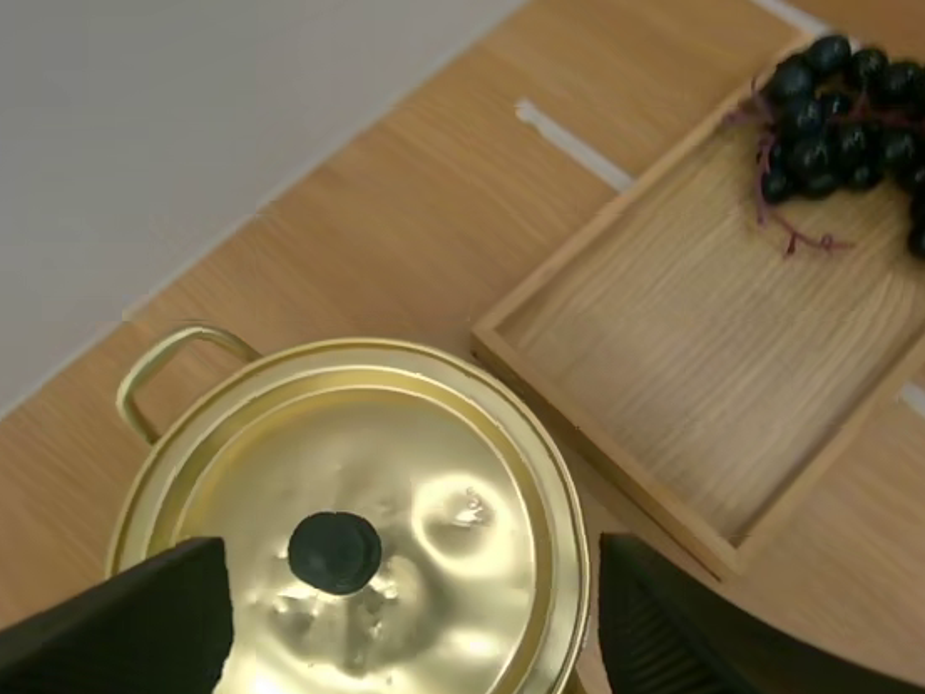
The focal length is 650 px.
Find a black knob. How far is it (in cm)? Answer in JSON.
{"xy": [333, 549], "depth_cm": 20.5}
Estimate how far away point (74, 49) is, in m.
0.254
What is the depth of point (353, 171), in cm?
37.0
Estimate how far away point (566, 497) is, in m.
0.232
